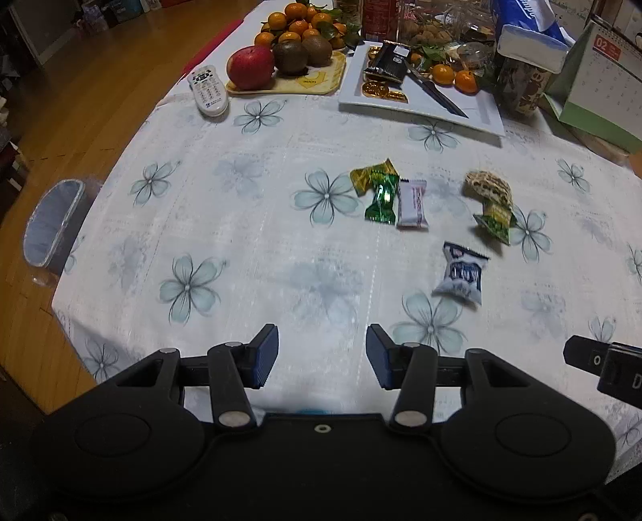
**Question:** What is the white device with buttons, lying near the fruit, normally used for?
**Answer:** Controlling an appliance remotely

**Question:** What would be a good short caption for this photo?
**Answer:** A black robot gripper faces a flower-patterned tablecloth with wrapped snacks, fruit and a remote control on it.

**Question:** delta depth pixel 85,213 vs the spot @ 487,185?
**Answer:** 15 cm.

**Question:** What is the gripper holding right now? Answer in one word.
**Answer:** Nothing

